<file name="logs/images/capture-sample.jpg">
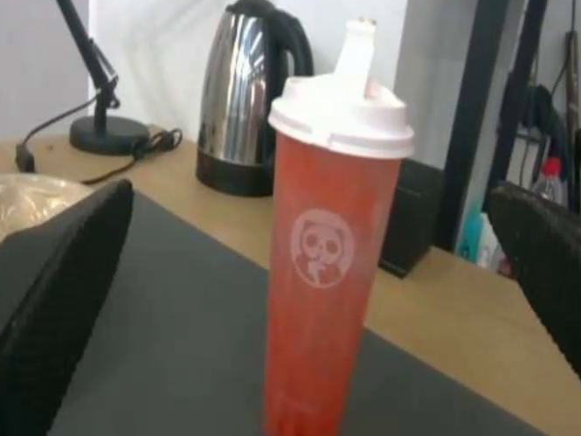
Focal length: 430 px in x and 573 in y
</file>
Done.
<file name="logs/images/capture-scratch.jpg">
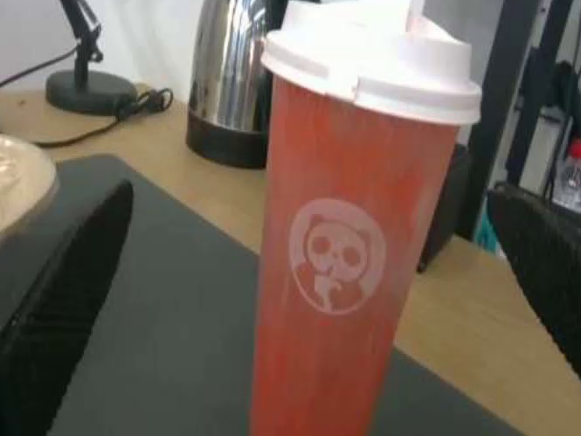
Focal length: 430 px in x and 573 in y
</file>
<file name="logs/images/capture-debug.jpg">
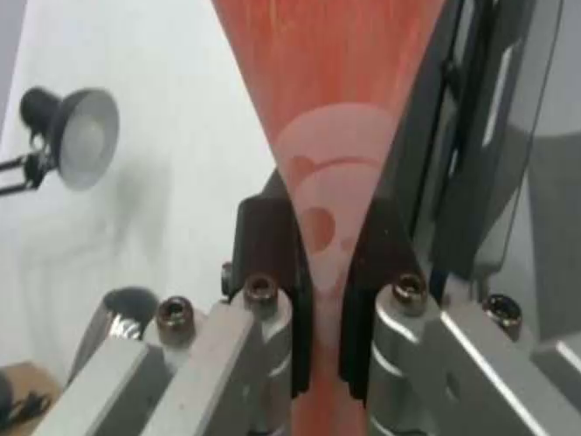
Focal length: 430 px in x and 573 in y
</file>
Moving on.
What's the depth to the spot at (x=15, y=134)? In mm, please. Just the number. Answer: 1004
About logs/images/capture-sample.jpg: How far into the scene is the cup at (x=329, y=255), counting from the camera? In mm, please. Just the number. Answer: 250
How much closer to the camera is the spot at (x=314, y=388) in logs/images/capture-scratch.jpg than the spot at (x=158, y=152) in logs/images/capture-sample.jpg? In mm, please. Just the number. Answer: 635
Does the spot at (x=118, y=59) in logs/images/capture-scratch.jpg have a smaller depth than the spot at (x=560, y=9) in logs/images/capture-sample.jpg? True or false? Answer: True.
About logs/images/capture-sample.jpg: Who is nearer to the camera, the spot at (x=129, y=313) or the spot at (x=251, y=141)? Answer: spot at (x=129, y=313)
